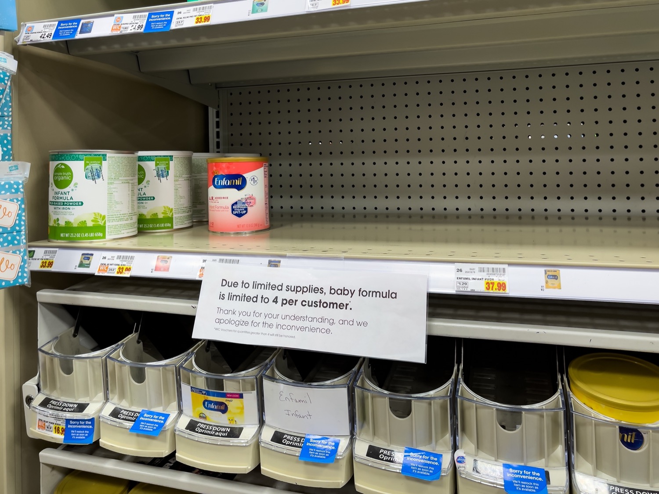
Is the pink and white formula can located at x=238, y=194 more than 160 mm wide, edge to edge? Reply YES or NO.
NO.
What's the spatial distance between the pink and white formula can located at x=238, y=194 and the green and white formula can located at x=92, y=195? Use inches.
9.0 in.
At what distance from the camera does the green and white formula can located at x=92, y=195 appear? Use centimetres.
99.6 cm.
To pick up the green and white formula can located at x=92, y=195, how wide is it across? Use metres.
0.163 m.
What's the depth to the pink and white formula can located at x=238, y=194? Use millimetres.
1034 mm.
